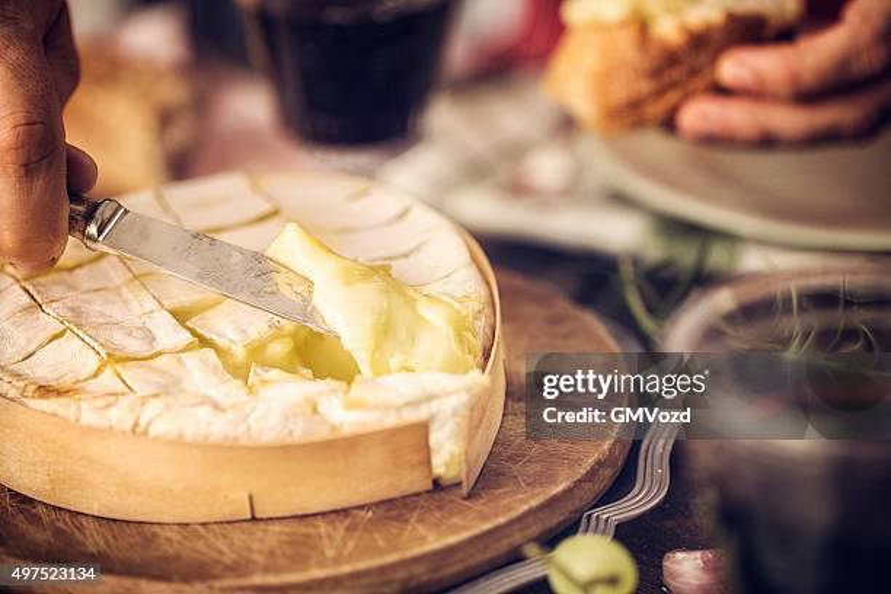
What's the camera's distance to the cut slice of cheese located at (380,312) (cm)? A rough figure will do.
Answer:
About 42 centimeters.
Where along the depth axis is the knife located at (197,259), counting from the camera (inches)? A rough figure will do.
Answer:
About 17 inches.
